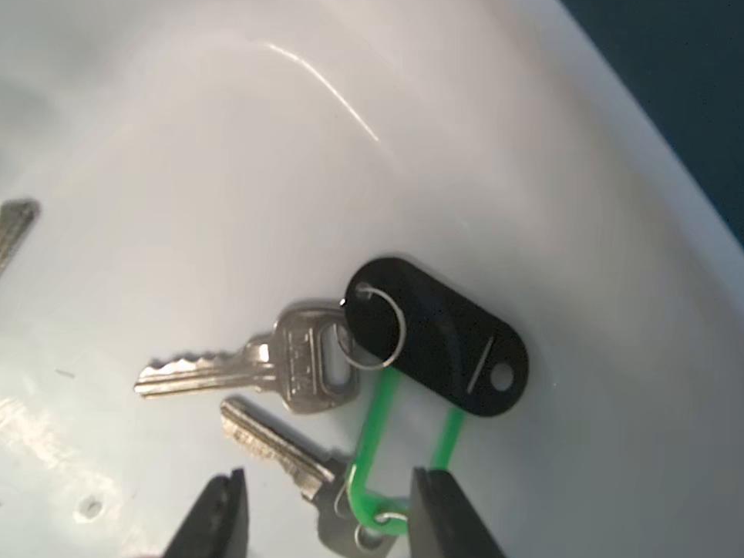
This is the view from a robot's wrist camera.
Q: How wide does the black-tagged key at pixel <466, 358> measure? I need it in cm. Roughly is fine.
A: Something like 2 centimetres.
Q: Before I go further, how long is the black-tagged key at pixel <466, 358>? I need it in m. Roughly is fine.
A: Roughly 0.05 metres at its longest.
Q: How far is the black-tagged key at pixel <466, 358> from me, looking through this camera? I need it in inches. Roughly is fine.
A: Somewhere near 5 inches.
